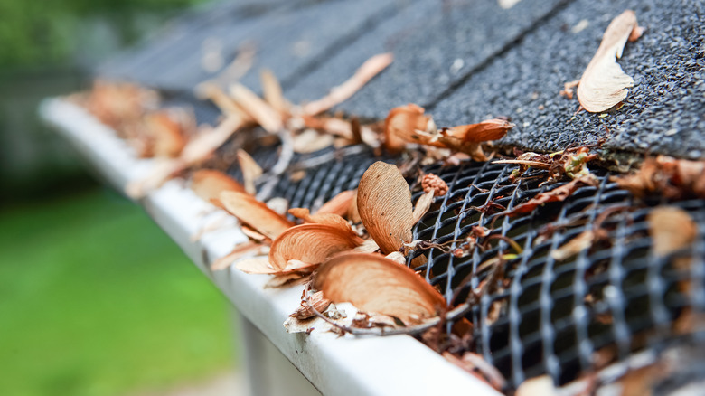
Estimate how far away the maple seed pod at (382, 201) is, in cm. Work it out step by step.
Edges: (374, 163), (398, 250)
Physical span ≈ 2.8 cm
Apparent span = √((398 − 374)² + (250 − 163)²) = 90 px
Focal length ≈ 980 px
Depth = focal length × physical span / apparent span = 980 × 2.8 / 90 = 30.5 cm
